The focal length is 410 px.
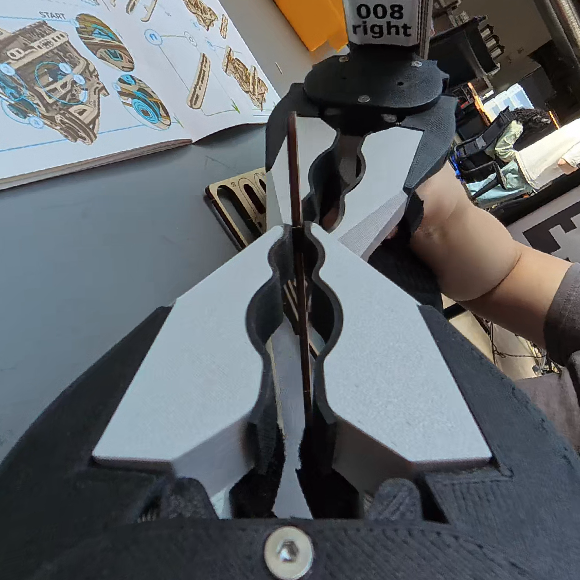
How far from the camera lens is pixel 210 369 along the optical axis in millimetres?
81

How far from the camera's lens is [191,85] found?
23.3 cm

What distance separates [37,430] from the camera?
0.072 meters

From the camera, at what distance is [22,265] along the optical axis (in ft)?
0.441

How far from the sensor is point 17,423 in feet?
0.387

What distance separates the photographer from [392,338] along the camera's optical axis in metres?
0.087

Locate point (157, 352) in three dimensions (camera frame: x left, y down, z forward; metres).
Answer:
(0.027, 0.012, 0.086)

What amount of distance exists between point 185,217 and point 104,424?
0.462 feet

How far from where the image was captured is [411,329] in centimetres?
8.9

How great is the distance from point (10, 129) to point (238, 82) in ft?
0.586

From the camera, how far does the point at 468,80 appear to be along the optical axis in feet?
7.006

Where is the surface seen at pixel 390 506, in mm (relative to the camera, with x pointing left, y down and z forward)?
(-14, 30, 59)

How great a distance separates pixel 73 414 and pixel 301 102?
191 mm

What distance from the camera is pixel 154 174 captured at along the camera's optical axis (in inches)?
7.67

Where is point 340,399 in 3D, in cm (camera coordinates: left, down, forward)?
(-0.9, 1.9, 7.5)
